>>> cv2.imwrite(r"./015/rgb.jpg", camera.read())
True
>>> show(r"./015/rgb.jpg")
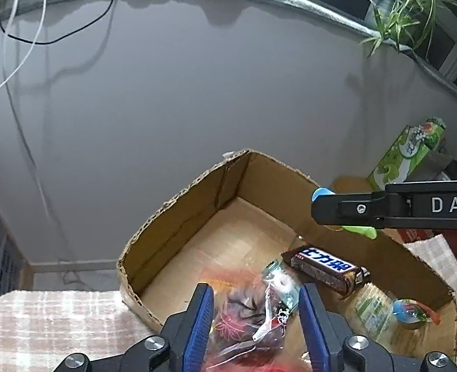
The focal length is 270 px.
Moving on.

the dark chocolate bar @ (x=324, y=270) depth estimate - 8.2 inches.
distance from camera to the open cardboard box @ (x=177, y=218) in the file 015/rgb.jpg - 7.7 inches.
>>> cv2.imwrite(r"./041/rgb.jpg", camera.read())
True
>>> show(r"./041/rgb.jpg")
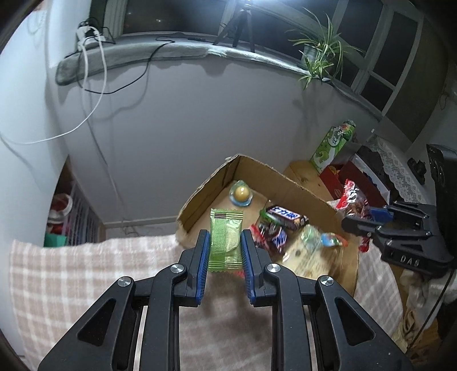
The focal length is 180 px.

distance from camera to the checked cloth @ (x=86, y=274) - 6.3 inches.
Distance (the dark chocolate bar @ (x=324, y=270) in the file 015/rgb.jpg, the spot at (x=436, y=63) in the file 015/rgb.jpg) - 81.6 inches.
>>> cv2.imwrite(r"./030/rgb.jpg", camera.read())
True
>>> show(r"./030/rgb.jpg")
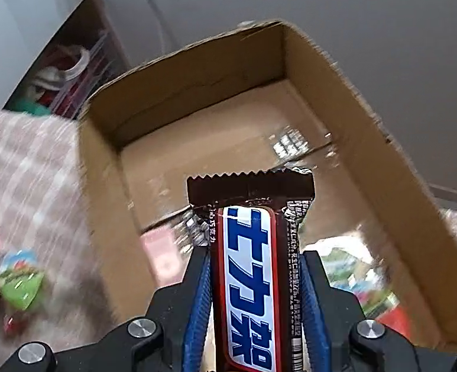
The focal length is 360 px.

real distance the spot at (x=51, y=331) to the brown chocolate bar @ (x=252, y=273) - 8.3 inches.
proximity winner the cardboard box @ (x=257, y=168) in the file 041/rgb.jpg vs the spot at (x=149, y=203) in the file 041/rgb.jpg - The cardboard box @ (x=257, y=168) in the file 041/rgb.jpg.
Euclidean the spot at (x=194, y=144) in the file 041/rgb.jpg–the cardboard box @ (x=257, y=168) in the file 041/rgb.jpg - 14.4 inches.
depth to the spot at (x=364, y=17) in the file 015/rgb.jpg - 22.4 inches.
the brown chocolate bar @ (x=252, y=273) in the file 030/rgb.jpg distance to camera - 4.2 inches.
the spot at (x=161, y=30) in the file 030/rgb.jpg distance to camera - 28.5 inches.
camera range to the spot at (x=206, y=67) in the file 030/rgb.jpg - 10.3 inches.
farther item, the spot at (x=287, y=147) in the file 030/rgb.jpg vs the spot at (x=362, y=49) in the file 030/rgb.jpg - The spot at (x=362, y=49) in the file 030/rgb.jpg.
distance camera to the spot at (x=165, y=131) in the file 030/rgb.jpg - 11.3 inches.
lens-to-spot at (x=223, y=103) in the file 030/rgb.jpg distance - 11.5 inches.
